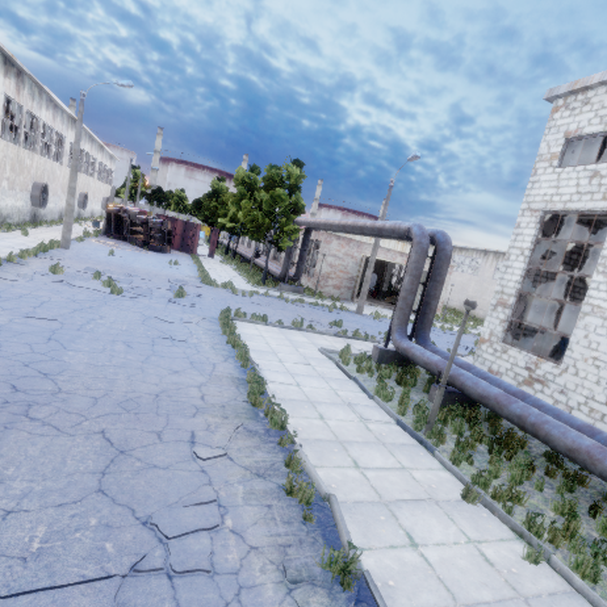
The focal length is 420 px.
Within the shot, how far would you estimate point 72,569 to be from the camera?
4.16m

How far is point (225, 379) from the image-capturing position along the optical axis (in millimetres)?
10321

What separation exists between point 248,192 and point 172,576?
4122 centimetres

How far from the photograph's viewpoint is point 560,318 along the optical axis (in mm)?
17564

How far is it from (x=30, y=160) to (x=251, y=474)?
35.6m

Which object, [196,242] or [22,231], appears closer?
[22,231]

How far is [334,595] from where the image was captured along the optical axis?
4.37 meters

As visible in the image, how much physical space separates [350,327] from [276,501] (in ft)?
54.3

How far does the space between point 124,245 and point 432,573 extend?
37554 mm

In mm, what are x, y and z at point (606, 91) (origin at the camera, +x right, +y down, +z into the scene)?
(10005, -6945, 13652)

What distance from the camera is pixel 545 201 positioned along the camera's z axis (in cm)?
1508

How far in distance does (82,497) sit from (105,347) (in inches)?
244

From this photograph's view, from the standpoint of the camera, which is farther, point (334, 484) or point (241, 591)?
point (334, 484)

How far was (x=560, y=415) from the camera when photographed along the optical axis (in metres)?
9.29

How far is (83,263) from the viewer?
23128 millimetres

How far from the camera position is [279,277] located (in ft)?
105

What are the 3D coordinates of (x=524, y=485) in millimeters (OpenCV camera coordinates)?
(4537, 3731, 8001)

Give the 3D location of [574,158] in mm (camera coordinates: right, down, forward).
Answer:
(10760, -5694, 16283)

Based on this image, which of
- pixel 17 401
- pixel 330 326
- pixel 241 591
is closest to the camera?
pixel 241 591

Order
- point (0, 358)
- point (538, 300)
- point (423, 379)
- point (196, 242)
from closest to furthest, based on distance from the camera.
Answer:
point (0, 358) → point (423, 379) → point (538, 300) → point (196, 242)

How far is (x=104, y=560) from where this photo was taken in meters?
4.34

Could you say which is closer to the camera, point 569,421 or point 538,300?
point 569,421

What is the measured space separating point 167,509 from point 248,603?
1.70 metres
